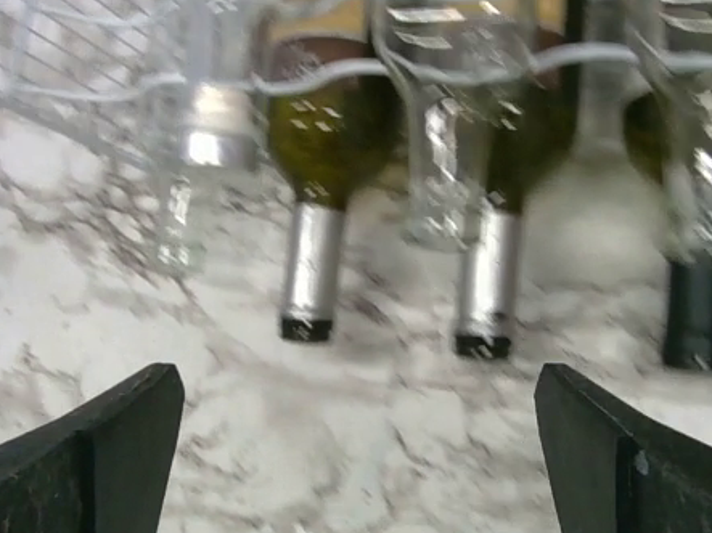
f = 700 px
Operator: How far is the dark Primitivo bottle near <338, 122> from where the picture was taken? Report lengths in mm.
Robot: 340
Operator: How far should the hand move laterally to line up with the dark Primitivo bottle near <338, 122>? Report lengths in mm. Positive means right.
Robot: -18
